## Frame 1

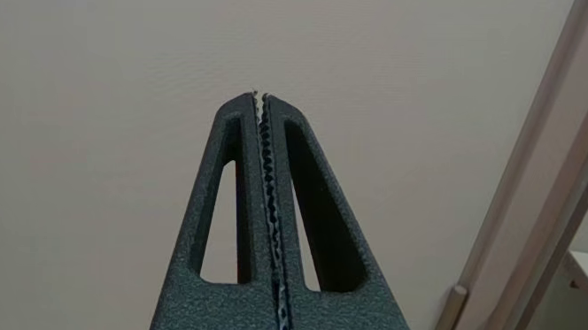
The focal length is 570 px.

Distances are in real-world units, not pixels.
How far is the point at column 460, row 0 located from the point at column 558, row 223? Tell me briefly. It's about 27.4 centimetres.
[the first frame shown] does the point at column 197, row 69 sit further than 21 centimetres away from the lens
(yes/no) yes
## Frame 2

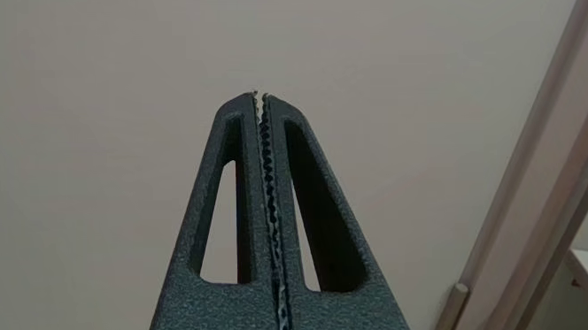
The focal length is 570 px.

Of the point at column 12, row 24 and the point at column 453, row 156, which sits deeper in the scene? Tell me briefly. The point at column 453, row 156 is deeper.
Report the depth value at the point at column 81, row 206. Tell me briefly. 58.4 centimetres, roughly.
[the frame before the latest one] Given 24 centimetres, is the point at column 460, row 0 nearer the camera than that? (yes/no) no
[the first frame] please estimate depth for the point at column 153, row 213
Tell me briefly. Roughly 59.1 centimetres from the viewpoint.
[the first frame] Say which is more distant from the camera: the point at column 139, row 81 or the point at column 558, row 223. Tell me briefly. That's the point at column 558, row 223.
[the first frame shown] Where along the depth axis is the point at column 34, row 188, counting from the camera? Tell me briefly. It's 57.1 centimetres away.
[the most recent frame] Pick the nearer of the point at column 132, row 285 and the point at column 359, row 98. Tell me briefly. Looks like the point at column 359, row 98.
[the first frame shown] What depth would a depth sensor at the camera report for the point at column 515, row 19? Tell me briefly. It's 52.8 centimetres away.
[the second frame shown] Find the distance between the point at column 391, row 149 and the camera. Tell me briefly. Around 58.5 centimetres.
